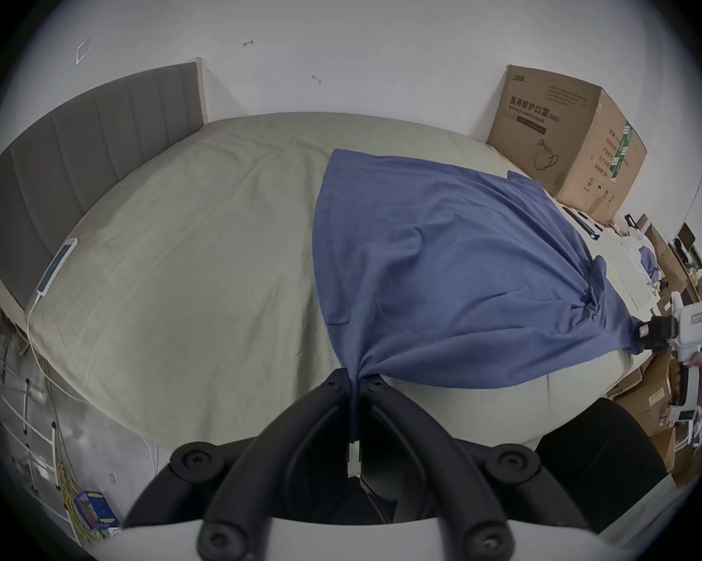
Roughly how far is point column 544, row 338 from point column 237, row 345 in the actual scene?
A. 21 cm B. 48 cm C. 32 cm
C. 32 cm
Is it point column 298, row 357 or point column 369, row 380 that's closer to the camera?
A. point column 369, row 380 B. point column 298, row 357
A. point column 369, row 380
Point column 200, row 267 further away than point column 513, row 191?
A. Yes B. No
B. No
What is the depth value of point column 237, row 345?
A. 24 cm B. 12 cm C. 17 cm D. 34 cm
C. 17 cm
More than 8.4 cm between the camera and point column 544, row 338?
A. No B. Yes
B. Yes
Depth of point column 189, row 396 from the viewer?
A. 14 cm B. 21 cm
A. 14 cm
